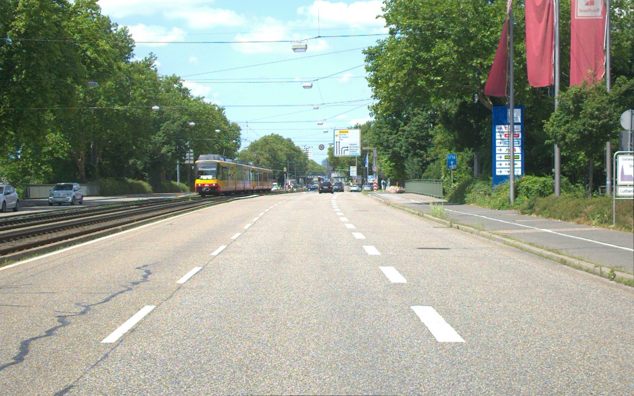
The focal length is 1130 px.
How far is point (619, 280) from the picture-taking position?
16.9 m

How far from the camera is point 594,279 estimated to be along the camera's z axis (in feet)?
55.2

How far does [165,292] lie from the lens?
48.2 ft

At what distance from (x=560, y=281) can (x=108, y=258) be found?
831cm

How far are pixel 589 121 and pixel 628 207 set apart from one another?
17.9 feet

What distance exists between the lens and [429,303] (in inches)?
535

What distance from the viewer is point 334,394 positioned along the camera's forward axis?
7.94 meters

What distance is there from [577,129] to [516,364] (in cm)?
2557

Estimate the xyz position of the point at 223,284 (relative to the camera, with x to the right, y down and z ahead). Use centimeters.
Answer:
(-129, 127, 1593)

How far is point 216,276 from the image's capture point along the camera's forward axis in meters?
17.1

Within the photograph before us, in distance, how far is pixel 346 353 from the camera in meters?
9.67

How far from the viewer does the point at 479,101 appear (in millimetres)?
64112

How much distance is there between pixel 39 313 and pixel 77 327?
4.58ft

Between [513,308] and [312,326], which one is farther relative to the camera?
[513,308]

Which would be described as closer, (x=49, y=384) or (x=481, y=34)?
(x=49, y=384)

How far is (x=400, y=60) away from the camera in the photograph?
55.5m

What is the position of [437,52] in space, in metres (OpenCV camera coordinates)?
(5.99, -6.84, 55.27)

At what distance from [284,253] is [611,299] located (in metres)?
9.19

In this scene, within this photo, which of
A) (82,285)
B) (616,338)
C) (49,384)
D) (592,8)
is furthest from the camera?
(592,8)

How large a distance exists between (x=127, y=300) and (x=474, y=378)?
6291mm

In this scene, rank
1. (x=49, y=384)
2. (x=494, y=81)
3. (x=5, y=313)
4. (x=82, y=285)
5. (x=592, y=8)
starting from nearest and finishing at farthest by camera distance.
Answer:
(x=49, y=384), (x=5, y=313), (x=82, y=285), (x=592, y=8), (x=494, y=81)

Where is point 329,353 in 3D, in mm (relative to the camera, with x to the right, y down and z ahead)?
(127, 1367, 9734)

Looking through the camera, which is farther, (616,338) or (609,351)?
(616,338)
